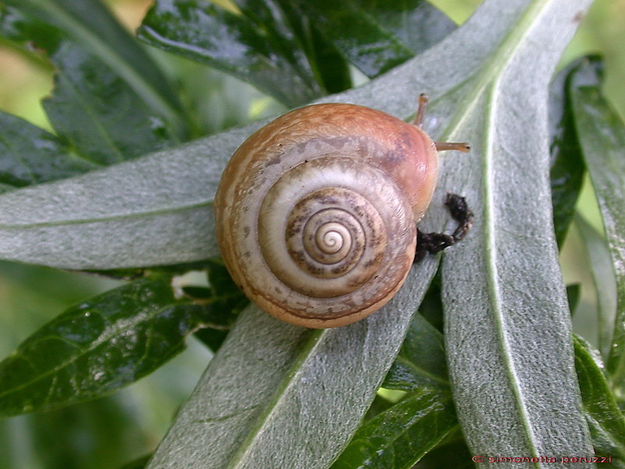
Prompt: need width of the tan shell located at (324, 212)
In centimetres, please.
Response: About 1.4 cm, judging by the image.

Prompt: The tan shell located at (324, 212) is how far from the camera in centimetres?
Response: It's roughly 4.6 cm from the lens.

